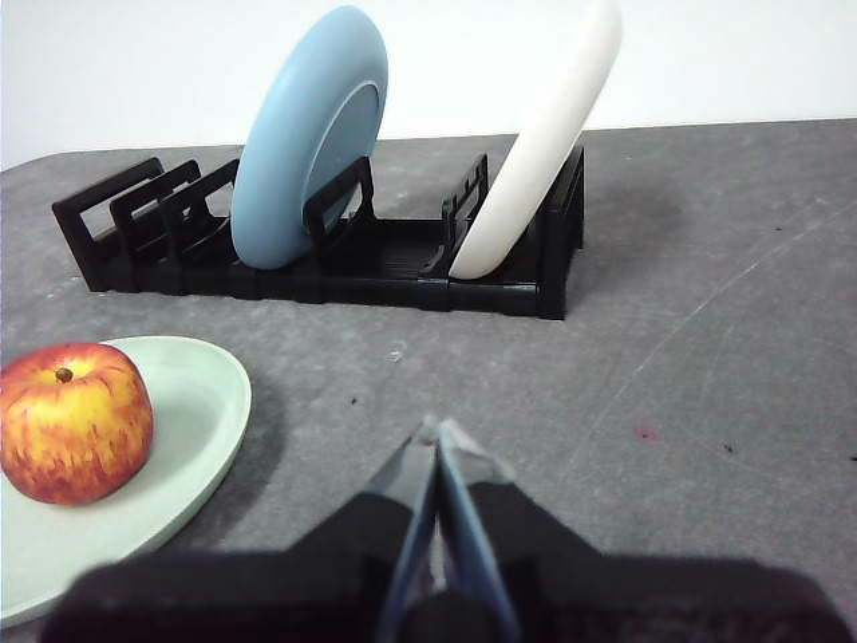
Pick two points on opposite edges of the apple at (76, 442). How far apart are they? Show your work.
Physical span ≈ 7.7 cm
Endpoints: (76, 343), (76, 503)
Span in the image = 503 − 343 = 160 px
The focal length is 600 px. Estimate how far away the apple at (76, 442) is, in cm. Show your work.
Depth = focal length × physical span ÷ span in the image = 600 × 7.7 ÷ 160 = 28.9 cm
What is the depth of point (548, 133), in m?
0.31
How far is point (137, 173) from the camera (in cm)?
53.9
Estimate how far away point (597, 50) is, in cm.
30.2
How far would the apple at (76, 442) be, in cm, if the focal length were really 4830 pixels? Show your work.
Depth = focal length × physical span ÷ span in the image = 4830 × 7.7 ÷ 160 = 232.4 cm
